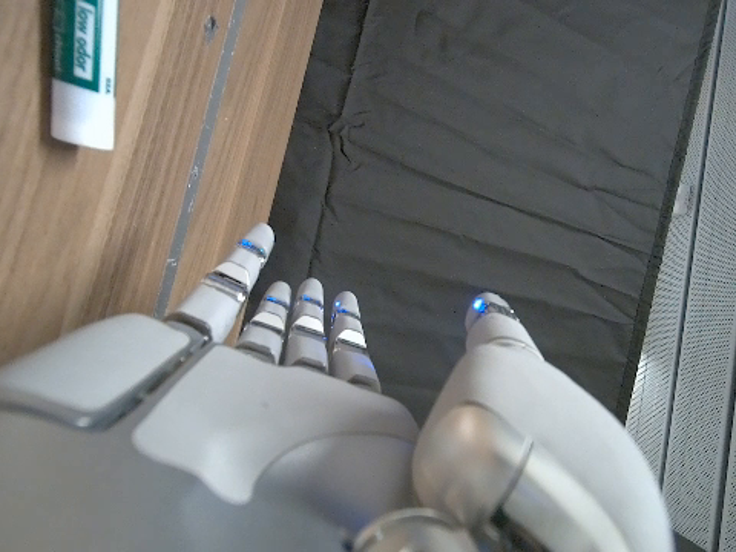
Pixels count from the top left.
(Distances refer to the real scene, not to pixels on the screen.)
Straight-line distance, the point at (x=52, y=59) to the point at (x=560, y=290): 32 in.
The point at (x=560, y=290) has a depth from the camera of 29 in.
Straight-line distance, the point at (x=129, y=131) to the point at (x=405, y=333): 22 in.
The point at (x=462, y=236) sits 27 in from the camera.
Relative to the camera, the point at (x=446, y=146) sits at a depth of 27 in.
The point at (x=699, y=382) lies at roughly 50 in from the camera.
